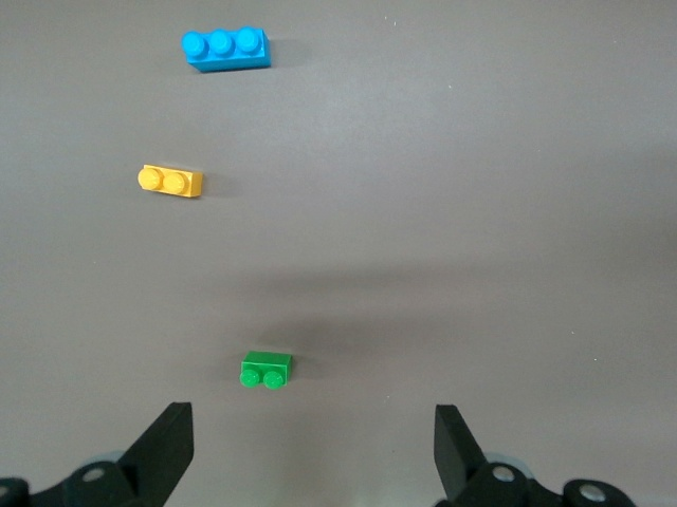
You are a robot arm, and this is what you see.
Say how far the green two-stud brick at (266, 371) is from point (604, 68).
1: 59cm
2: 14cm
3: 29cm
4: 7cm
1

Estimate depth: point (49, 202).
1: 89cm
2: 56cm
2

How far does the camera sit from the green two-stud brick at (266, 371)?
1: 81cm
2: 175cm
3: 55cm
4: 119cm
3

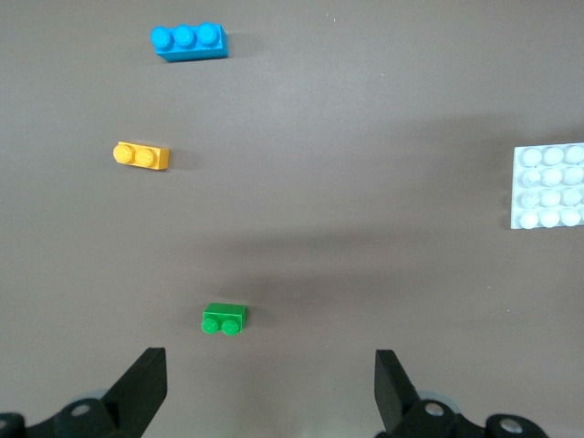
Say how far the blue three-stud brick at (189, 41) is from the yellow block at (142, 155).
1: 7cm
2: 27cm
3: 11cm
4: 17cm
4

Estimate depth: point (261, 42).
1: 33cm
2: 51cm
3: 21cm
2

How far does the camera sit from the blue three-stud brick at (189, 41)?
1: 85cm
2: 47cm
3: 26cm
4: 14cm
2

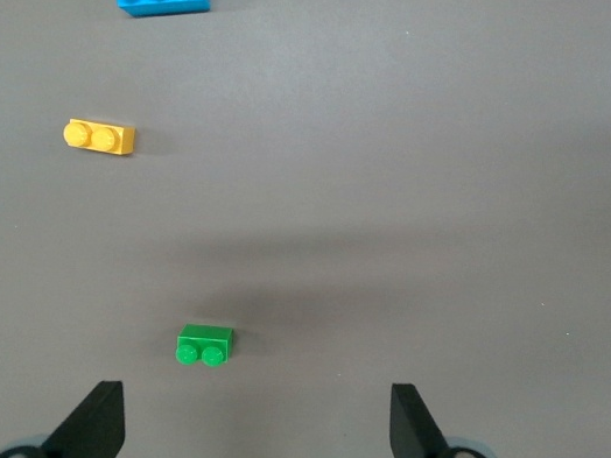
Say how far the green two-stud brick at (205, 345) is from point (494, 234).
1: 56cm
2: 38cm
2

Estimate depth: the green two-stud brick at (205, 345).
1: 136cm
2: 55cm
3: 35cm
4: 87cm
2

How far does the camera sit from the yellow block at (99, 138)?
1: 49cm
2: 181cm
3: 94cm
1

